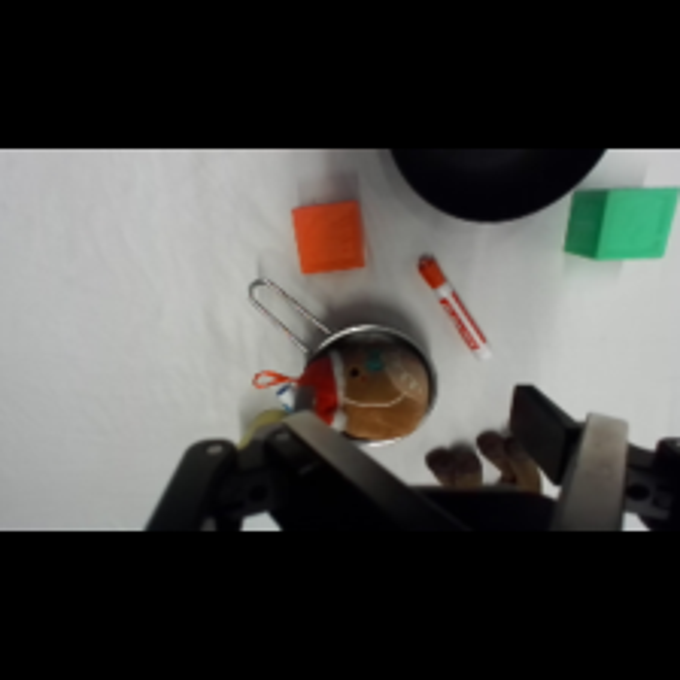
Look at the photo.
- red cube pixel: <329, 238>
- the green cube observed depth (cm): 28.7
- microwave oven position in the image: not found
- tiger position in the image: no tiger in view
